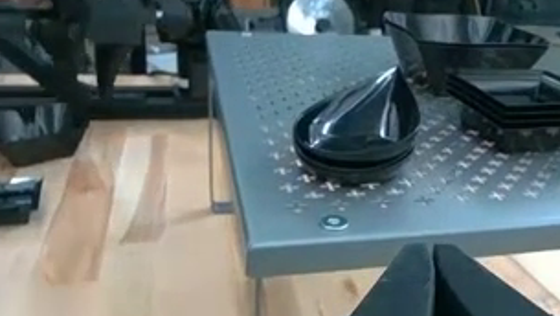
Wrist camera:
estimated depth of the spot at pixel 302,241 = 192 millimetres
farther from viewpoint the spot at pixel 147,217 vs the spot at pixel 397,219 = The spot at pixel 147,217
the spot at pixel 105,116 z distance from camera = 736 millimetres
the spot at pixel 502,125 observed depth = 252 millimetres
